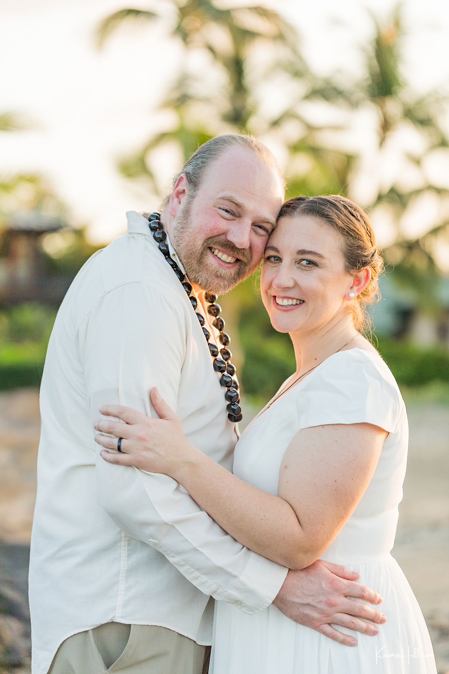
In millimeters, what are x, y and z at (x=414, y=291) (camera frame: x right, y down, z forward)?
(6493, -1545, 22781)

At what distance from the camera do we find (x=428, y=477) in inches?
553

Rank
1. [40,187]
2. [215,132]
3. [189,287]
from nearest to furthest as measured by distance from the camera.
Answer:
[189,287] → [40,187] → [215,132]

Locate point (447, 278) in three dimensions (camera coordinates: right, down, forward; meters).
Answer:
(12.51, -3.25, 37.41)

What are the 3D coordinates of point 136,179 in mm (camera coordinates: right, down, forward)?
(-1925, -3427, 14523)

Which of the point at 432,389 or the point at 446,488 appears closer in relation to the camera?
the point at 446,488

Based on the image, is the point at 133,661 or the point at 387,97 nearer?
the point at 133,661

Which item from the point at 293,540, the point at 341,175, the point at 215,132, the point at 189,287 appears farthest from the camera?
the point at 341,175

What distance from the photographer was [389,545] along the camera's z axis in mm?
2486

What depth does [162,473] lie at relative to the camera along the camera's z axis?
2.09 m

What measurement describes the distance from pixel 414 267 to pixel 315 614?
21359 millimetres

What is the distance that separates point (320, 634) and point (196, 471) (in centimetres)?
73

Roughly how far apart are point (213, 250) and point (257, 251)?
7.5 inches

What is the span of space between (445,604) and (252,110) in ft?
46.2

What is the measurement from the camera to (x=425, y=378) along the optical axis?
88.2 feet

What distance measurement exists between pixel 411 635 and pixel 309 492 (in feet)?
2.38

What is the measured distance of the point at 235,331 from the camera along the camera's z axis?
16.6m

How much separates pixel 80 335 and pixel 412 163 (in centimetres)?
2236

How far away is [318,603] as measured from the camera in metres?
2.24

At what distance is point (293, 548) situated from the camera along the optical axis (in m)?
2.14

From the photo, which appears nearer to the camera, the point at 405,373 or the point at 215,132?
the point at 215,132

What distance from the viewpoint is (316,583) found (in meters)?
2.25

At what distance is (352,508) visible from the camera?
2.18 metres
